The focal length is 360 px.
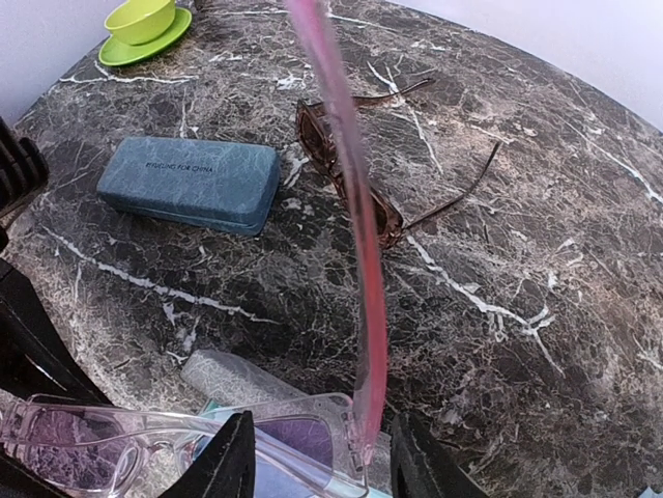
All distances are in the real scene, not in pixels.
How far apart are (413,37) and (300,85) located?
0.566 feet

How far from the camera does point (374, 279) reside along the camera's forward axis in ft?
0.828

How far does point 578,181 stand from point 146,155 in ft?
1.347

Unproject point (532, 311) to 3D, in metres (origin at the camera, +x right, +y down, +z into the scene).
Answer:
(0.163, 0.048, 0.238)

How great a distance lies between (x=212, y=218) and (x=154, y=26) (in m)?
0.349

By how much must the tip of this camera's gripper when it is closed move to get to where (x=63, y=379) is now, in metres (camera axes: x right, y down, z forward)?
(-0.108, 0.002, 0.021)

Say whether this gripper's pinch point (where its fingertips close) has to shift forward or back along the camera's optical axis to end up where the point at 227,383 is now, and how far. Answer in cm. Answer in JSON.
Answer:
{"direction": "forward", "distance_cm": 5.7}

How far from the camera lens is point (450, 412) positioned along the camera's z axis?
21.3cm

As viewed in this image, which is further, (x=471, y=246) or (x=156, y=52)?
(x=156, y=52)

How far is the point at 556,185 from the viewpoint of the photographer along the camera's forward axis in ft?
0.936

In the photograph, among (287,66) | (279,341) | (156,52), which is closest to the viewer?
(279,341)

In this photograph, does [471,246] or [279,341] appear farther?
[471,246]

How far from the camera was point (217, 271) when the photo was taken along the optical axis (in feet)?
0.875

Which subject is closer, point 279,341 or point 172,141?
point 279,341

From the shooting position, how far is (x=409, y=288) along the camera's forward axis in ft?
0.829

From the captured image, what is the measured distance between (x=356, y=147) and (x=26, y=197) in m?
0.273

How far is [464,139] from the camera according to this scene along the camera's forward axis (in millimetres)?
311

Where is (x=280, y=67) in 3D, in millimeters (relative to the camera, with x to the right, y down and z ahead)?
(-47, -208, 369)

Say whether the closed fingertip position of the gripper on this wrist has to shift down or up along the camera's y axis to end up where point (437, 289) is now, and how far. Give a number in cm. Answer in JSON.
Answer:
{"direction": "up", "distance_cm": 2.2}

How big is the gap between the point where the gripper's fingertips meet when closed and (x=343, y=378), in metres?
0.140

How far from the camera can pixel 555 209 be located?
275 millimetres

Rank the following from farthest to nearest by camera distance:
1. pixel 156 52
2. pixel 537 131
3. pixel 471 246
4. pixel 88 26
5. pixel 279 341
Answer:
pixel 88 26
pixel 156 52
pixel 537 131
pixel 471 246
pixel 279 341

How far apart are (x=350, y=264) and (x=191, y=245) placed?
0.426 feet

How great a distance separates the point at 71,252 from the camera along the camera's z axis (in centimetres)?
28.2

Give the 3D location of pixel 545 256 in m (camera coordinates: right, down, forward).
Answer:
(0.186, 0.006, 0.256)

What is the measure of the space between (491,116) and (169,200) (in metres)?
0.319

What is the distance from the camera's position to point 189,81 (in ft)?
1.219
